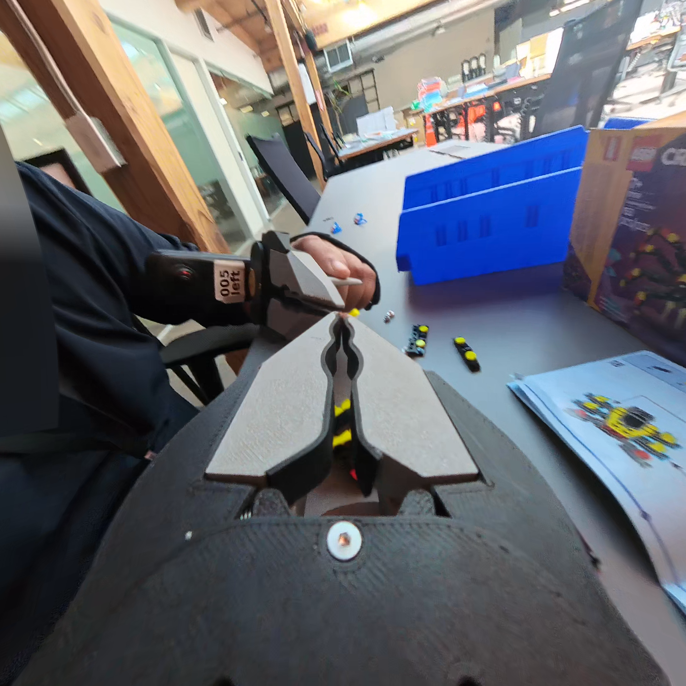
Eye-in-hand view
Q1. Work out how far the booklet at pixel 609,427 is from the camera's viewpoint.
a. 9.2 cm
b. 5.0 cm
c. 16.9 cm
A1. c. 16.9 cm

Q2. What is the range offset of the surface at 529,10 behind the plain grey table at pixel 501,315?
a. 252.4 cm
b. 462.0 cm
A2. b. 462.0 cm

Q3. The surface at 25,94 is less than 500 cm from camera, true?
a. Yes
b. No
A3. a. Yes

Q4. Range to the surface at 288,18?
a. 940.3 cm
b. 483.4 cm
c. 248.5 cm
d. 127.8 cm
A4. b. 483.4 cm

